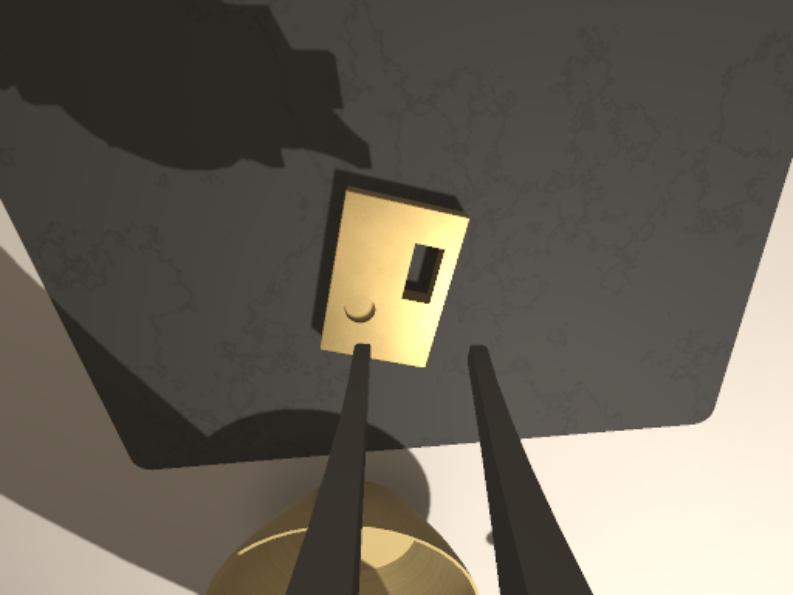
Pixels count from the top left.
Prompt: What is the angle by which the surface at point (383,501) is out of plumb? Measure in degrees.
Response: 34

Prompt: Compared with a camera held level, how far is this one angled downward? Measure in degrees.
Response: 66

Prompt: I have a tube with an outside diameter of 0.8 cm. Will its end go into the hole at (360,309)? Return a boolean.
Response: True

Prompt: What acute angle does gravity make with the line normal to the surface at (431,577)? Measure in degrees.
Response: 55

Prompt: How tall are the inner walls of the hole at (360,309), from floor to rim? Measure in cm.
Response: 0.4

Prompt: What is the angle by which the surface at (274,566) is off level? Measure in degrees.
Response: 54

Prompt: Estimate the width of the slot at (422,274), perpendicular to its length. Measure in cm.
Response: 1.6

